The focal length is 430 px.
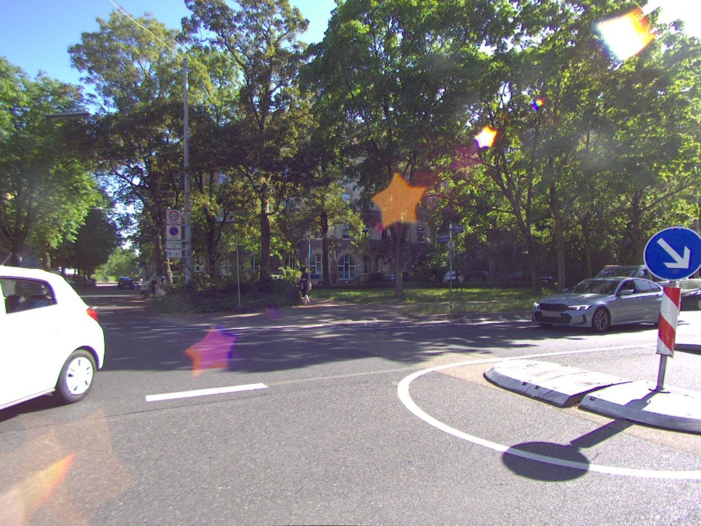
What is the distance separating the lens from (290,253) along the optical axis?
188 ft

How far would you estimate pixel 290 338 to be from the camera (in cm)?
908

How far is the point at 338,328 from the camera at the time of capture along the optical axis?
1115cm

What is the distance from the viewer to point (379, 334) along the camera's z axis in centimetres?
980

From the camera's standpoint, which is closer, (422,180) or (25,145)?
(25,145)

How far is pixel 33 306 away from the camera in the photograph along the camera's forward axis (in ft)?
13.7

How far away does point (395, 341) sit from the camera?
8769mm

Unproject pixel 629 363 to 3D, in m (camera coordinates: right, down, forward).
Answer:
(4.43, 1.53, 7.12)

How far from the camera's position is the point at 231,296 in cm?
1801

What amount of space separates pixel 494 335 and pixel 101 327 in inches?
315

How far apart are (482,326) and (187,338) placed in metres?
7.68

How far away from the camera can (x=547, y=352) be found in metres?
7.82

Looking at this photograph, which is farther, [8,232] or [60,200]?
[60,200]

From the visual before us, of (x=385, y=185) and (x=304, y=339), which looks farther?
(x=385, y=185)

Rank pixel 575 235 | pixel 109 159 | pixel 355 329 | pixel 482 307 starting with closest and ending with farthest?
1. pixel 355 329
2. pixel 482 307
3. pixel 109 159
4. pixel 575 235

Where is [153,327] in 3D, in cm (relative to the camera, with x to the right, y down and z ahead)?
(-511, 161, 1089)

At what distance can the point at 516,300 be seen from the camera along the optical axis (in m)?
19.9

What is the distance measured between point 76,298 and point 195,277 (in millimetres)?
15764

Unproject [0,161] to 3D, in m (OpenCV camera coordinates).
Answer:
(-11.89, -3.30, 14.04)

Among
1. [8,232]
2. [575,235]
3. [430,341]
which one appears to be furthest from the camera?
[575,235]

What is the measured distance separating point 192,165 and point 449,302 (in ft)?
38.5

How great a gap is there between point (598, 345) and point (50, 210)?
4159 cm

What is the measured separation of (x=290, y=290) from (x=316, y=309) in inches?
158
